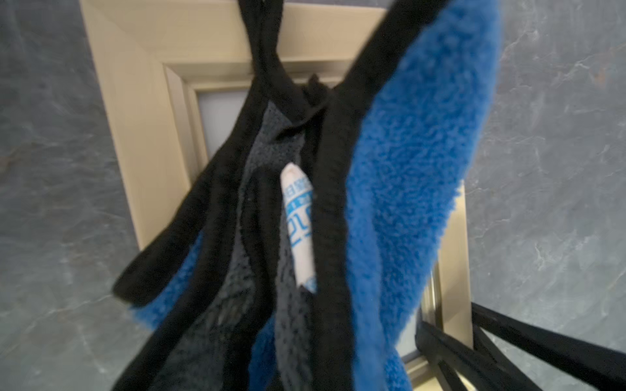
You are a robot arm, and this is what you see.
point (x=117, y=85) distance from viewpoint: 69 mm.
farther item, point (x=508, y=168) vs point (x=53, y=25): Point (x=508, y=168).
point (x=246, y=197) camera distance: 85 mm.
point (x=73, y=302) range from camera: 87 mm.
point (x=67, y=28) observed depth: 81 mm.
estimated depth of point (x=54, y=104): 81 mm.
